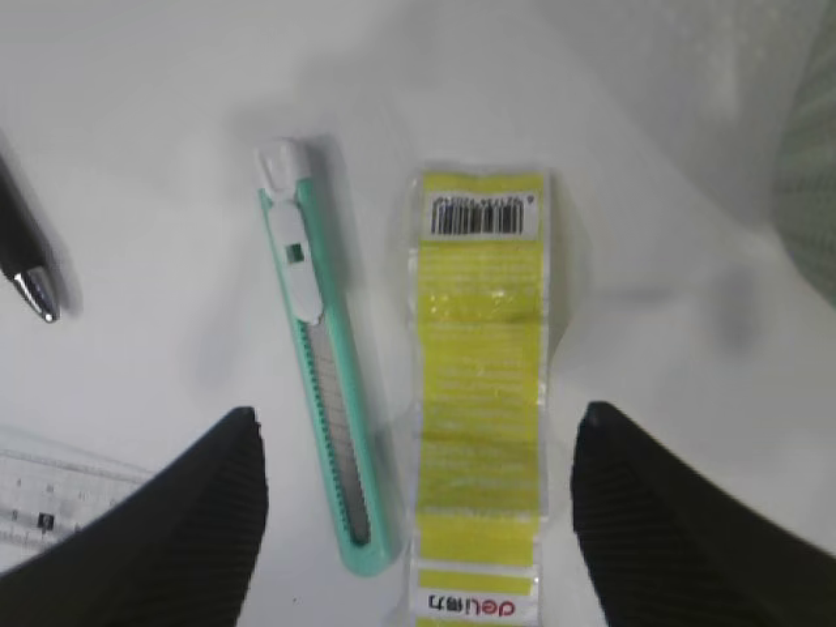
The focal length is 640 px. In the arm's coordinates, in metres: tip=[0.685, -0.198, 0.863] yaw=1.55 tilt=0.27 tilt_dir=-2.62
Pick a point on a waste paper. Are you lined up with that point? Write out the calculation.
Waste paper: at (480, 393)
Going straight down, the gripper lands at: (439, 342)
Offset right in the image: about 0.011 m
Offset up in the image: about -0.016 m
Image right, in the arm's axes = (cos(yaw), sin(yaw)) = (cos(1.55), sin(1.55)) = (0.021, 1.000)
Image up, in the arm's axes = (-sin(yaw), cos(yaw)) = (-1.000, 0.021)
Move = offset right * image right + offset up * image up = 0.011 * (0.021, 1.000) + (-0.016) * (-1.000, 0.021) = (0.016, 0.011) m
Goal = tip + move = (0.685, -0.198) + (0.016, 0.011) = (0.701, -0.187) m
Length of the move = sqrt(0.016^2 + 0.011^2) = 0.019 m
Lined up (within 0.02 m)? 0.019 < 0.02, so yes
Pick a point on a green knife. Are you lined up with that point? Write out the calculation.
Green knife: at (320, 359)
Going straight down, the gripper lands at: (439, 342)
Offset right in the image: about -0.035 m
Offset up in the image: about -0.007 m
Image right, in the arm's axes = (cos(yaw), sin(yaw)) = (cos(1.55), sin(1.55)) = (0.021, 1.000)
Image up, in the arm's axes = (-sin(yaw), cos(yaw)) = (-1.000, 0.021)
Move = offset right * image right + offset up * image up = -0.035 * (0.021, 1.000) + (-0.007) * (-1.000, 0.021) = (0.006, -0.035) m
Goal = tip + move = (0.685, -0.198) + (0.006, -0.035) = (0.691, -0.233) m
Length of the move = sqrt(0.006^2 + (-0.035)^2) = 0.036 m
Lined up (within 0.02 m)? 0.036 >= 0.02, so no
